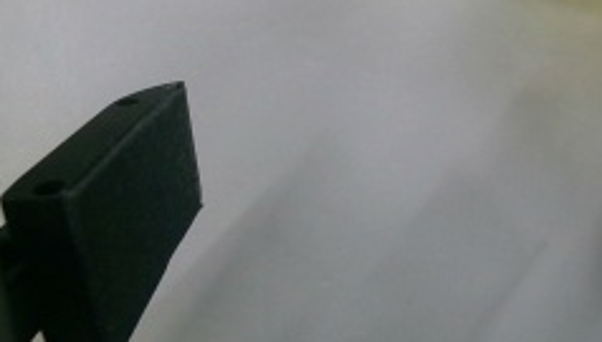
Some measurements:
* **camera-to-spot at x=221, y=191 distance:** 5.1 in
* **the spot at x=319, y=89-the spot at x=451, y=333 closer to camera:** The spot at x=451, y=333
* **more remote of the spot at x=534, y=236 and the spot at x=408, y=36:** The spot at x=408, y=36
